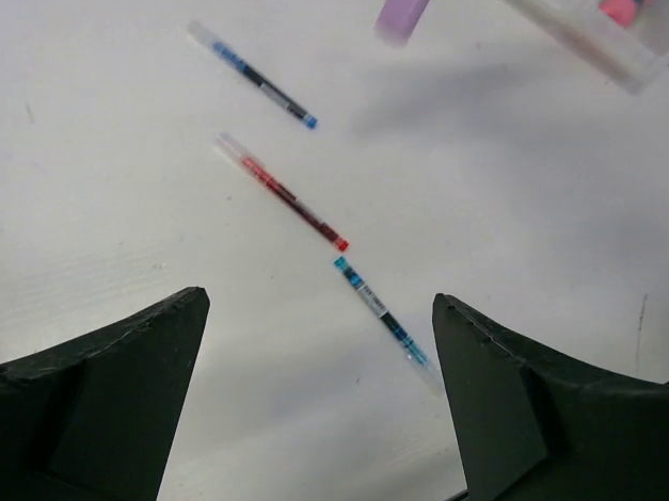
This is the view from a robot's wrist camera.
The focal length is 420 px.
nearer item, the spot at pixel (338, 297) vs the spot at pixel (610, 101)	the spot at pixel (338, 297)
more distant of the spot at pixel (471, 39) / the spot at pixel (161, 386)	the spot at pixel (471, 39)
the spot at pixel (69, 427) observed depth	7.4 centimetres
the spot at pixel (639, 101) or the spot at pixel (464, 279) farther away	the spot at pixel (639, 101)
